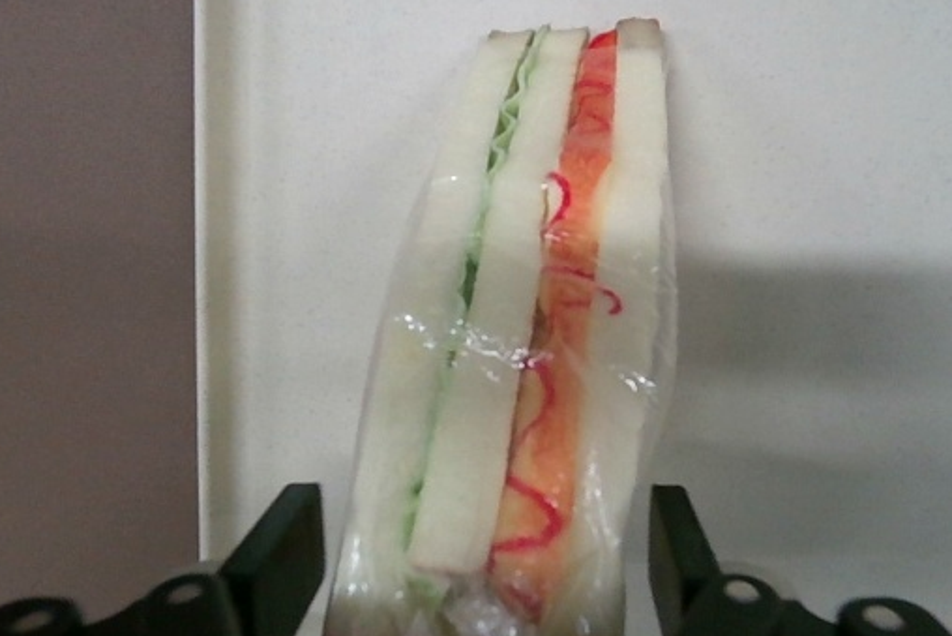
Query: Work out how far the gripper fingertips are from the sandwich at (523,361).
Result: 5.0 centimeters
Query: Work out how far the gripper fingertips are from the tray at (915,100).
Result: 14.9 centimeters
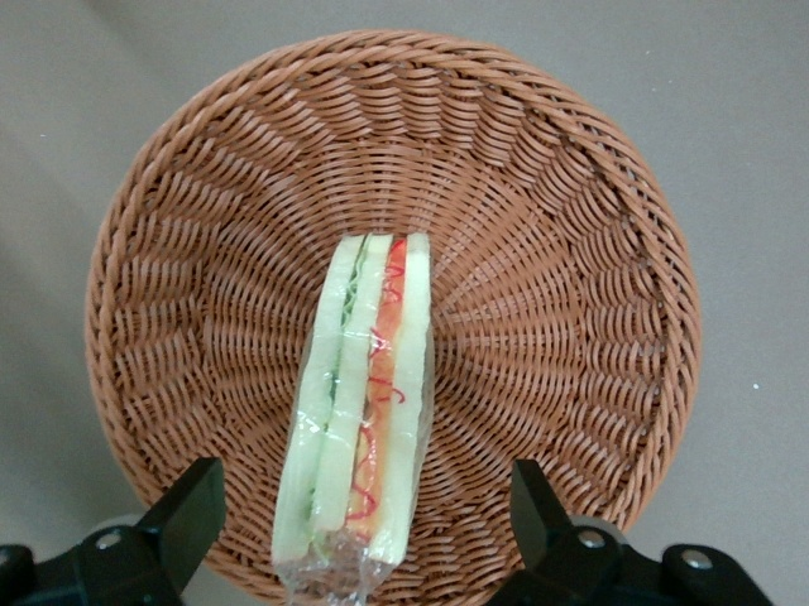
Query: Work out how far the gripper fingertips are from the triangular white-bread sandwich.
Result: 2.9 centimeters
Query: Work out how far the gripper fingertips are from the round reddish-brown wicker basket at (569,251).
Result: 16.4 centimeters
